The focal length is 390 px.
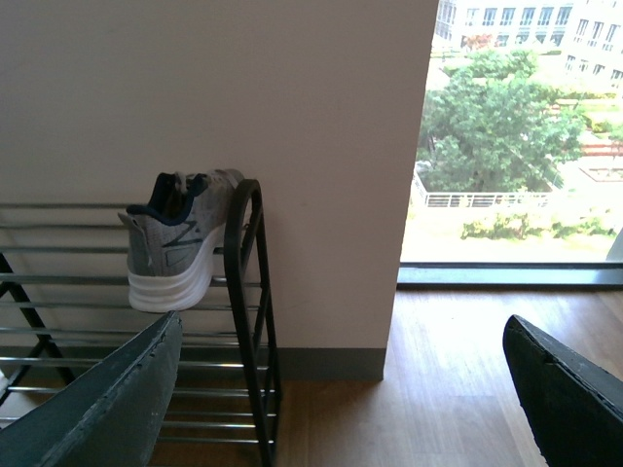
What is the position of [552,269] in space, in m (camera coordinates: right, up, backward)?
(0.797, -0.106, -1.274)

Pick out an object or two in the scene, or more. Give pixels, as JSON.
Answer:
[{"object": "floor-level window", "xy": [516, 135]}]

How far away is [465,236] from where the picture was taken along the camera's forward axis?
4.014 feet

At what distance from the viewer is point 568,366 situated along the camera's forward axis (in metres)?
0.078

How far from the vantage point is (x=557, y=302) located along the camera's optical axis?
117.0 cm

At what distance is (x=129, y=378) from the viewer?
0.075m

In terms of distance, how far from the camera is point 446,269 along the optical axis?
4.195ft

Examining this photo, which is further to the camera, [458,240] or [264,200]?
[458,240]

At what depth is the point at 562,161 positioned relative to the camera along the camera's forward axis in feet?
3.494

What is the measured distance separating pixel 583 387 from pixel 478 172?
3.656ft

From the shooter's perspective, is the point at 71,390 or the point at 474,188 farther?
the point at 474,188

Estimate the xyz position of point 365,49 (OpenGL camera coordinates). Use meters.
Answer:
(0.073, 0.256, -0.522)

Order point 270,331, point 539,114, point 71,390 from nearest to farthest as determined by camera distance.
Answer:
point 71,390, point 270,331, point 539,114

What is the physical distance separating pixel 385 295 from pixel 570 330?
2.176 ft

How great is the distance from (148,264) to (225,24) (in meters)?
0.333

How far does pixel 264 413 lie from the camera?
1.960ft

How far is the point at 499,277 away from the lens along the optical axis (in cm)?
124.2

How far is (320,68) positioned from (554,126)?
0.778 metres
